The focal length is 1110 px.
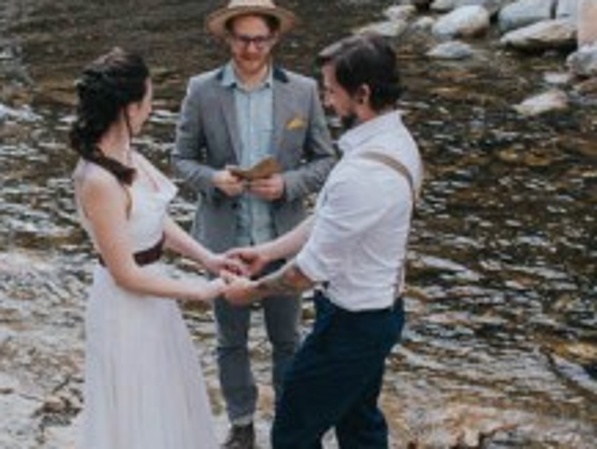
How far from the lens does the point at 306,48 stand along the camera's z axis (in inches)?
506

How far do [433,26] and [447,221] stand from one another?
6.09 meters

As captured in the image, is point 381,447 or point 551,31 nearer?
point 381,447

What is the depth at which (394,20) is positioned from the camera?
46.1ft

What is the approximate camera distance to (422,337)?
21.6 ft

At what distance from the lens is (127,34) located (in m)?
13.7

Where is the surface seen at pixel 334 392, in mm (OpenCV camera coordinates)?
(123, 579, 3915)

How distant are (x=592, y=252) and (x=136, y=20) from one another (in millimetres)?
8422

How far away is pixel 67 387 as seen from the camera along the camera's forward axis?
5.87 metres

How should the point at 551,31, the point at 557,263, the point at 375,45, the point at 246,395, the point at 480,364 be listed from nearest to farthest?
the point at 375,45 < the point at 246,395 < the point at 480,364 < the point at 557,263 < the point at 551,31

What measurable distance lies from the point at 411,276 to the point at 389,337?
341 centimetres

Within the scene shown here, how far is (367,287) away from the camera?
379 centimetres

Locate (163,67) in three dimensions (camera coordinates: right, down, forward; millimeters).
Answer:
(-1489, -1734, 12144)

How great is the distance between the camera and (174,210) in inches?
336

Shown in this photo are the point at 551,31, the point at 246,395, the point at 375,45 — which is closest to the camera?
the point at 375,45

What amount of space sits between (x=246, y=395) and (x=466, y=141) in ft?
17.6

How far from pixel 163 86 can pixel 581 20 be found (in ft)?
15.0

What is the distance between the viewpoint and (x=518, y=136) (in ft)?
32.6

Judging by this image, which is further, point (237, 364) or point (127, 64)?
point (237, 364)

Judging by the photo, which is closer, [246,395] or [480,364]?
[246,395]

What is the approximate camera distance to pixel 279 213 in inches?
192

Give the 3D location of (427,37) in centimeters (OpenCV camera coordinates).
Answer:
(156, -227, 1334)

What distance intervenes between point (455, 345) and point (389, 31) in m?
7.67
